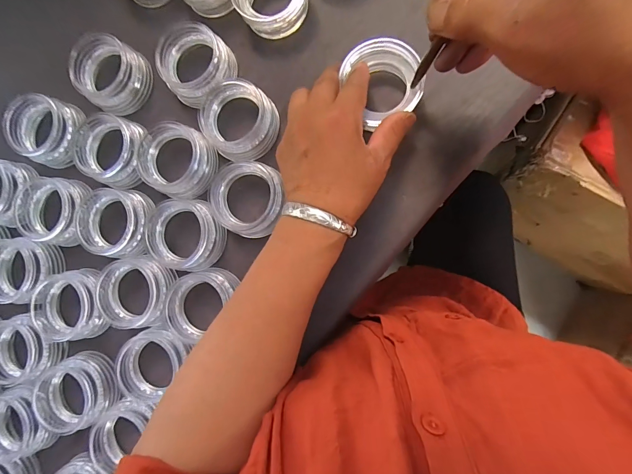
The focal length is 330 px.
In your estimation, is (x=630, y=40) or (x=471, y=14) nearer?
(x=630, y=40)

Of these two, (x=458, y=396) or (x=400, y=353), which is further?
(x=400, y=353)

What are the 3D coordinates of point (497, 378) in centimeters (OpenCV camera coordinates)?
(10.7, 8.3, 19.4)

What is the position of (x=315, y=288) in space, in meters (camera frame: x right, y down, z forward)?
(0.000, 0.036, 0.231)

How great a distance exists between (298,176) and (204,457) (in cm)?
18.5

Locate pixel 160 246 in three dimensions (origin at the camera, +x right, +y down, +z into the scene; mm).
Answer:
(-143, 9, 302)

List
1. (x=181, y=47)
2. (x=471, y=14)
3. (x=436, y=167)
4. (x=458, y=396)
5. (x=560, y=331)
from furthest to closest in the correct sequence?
(x=560, y=331) > (x=181, y=47) > (x=436, y=167) > (x=458, y=396) > (x=471, y=14)

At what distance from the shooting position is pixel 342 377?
22.6cm

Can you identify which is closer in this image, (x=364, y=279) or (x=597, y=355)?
(x=597, y=355)

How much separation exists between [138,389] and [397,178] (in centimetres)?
29.7

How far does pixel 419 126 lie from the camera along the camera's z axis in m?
0.286

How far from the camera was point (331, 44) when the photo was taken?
0.308m

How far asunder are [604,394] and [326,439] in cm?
15.1

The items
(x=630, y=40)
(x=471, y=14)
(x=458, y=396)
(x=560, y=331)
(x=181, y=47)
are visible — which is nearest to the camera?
(x=630, y=40)

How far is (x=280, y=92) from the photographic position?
31.1 centimetres

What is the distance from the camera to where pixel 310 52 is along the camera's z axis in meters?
0.312

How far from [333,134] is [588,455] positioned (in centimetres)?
21.8

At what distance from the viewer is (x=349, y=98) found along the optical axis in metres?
0.236

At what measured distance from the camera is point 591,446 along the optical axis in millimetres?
155

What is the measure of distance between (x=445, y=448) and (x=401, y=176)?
20.1cm

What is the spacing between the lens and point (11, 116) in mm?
331

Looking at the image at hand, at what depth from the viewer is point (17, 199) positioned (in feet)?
1.090

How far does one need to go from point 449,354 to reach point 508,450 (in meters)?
0.076
